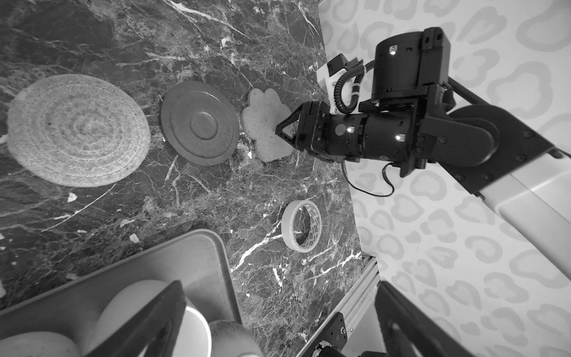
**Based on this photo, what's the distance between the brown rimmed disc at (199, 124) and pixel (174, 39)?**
It comes to 10.9 cm.

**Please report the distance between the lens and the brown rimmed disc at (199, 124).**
I'd estimate 27.9 cm.

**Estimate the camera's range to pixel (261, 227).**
34.1 cm.

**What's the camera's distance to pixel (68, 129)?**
Close to 19.4 cm.

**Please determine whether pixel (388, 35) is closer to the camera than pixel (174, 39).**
No

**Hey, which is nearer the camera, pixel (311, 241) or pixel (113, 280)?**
The nearer one is pixel (113, 280).

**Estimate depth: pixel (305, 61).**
About 45.2 cm from the camera.

